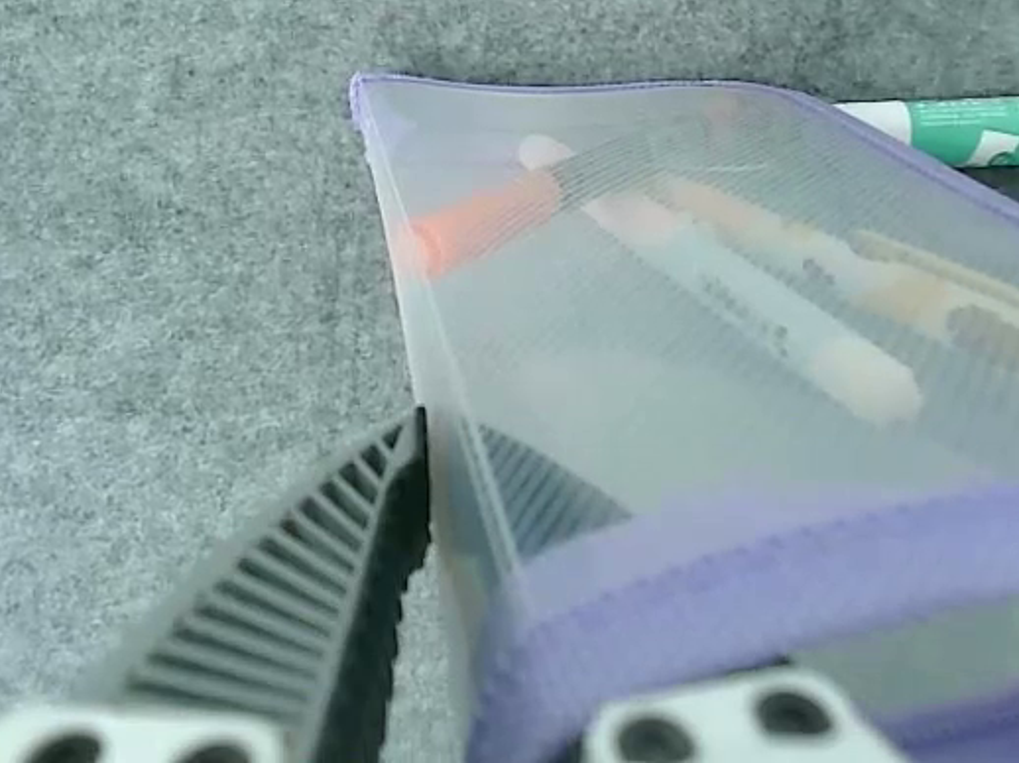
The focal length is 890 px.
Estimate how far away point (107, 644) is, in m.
0.269
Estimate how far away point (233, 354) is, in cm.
27.3
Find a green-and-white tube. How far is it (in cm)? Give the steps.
Position in the image: (1006, 126)
Endpoints: (984, 98), (986, 165)
Apparent size = √((986 − 984)² + (165 − 98)²) = 67 px
Physical size ≈ 1.9 cm
Depth = focal length × physical size / apparent size = 890 × 1.9 / 67 = 25.2 cm
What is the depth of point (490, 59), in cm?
27.6
